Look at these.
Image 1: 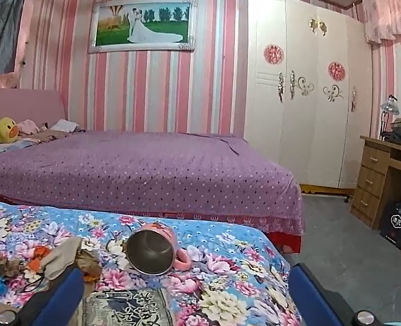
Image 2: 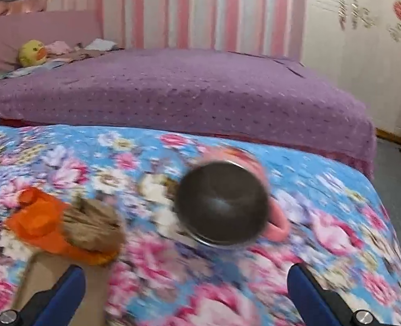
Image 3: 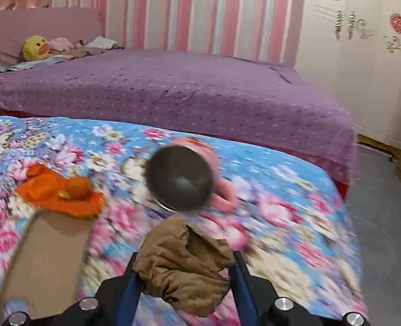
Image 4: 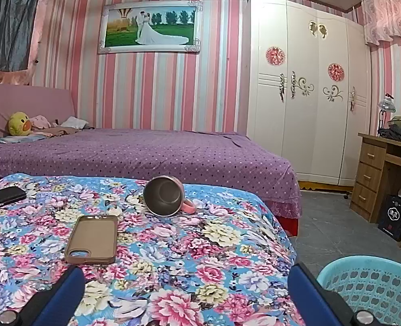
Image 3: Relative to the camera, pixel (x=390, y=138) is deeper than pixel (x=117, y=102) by 113.1 centimetres.
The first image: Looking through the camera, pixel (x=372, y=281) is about 102.6 centimetres away.
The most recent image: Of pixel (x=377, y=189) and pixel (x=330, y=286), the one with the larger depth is pixel (x=377, y=189).
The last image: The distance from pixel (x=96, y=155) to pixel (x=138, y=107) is 201.8 centimetres.
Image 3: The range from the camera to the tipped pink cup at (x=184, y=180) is 28.6 centimetres.
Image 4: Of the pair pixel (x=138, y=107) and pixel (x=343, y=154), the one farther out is pixel (x=138, y=107).
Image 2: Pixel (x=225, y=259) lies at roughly 18.7 centimetres from the camera.
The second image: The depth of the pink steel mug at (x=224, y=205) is 22.1 centimetres.
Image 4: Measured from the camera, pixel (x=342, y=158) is 256.5 centimetres away.
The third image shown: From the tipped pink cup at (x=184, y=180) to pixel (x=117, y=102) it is 78.7 centimetres.
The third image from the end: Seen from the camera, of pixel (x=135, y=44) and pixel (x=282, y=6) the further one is pixel (x=135, y=44).
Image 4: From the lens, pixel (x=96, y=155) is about 119.1 centimetres away.
